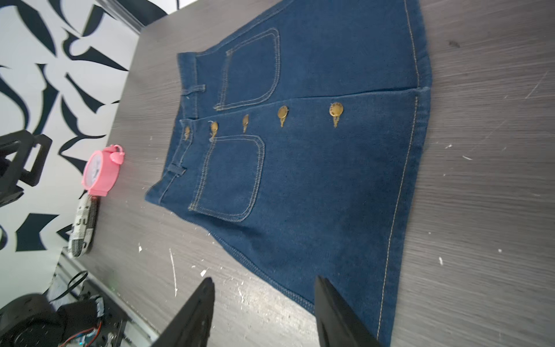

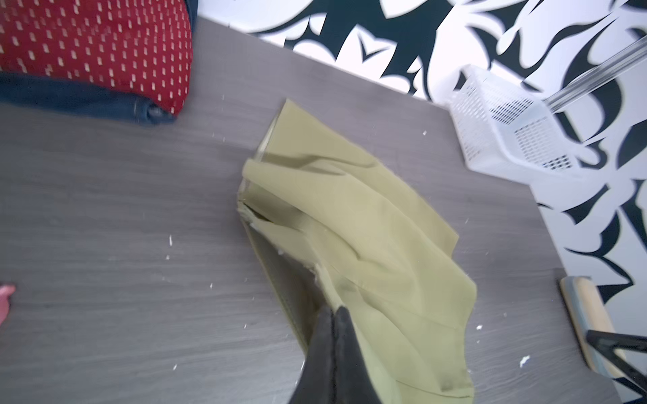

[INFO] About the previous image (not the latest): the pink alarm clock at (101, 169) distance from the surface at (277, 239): 51.1 centimeters.
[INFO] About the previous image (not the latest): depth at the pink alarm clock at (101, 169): 49.9 centimeters.
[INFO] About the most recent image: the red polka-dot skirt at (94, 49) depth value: 23.9 centimeters.
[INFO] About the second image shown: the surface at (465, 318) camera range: 37.3 centimeters.
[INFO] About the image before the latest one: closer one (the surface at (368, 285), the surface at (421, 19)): The surface at (368, 285).
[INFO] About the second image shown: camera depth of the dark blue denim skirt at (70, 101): 25.9 centimeters.
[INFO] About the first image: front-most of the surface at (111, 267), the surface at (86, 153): The surface at (111, 267).
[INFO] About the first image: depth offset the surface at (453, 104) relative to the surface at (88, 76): -40.9 centimeters.
